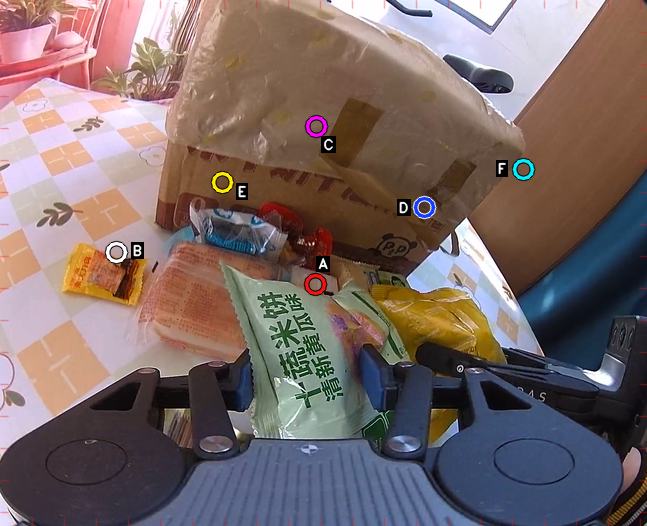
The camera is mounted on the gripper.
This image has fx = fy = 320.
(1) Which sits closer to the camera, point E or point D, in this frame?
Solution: point E
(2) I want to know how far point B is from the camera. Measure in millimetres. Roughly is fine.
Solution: 235 millimeters
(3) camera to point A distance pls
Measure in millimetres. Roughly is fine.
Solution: 265 millimeters
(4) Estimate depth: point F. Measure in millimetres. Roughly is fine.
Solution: 597 millimeters
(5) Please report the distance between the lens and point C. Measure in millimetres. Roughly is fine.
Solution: 212 millimeters
